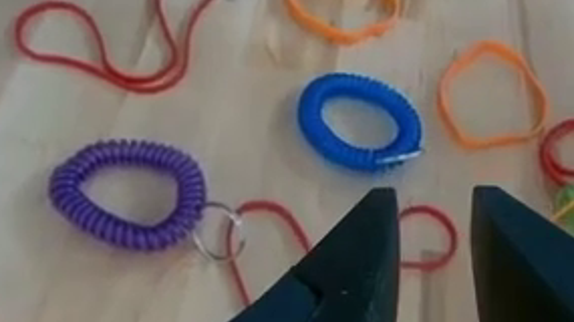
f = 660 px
Prompt: which way does the blue coil @ (x=359, y=87) need to move to get to the purple coil @ (x=117, y=153)? left or right?
A) right
B) left
Response: B

Prompt: Is the purple coil @ (x=117, y=153) more than 0.03 m wide?
A) No
B) Yes
Response: B

Prompt: To bring the purple coil @ (x=117, y=153) over to the blue coil @ (x=359, y=87), does the robot need to move it down or up in the image?
A) down
B) up
Response: B

Prompt: Would the gripper, opening to 0.022 m, be wide enough for the blue coil @ (x=359, y=87)?
A) Yes
B) No
Response: B

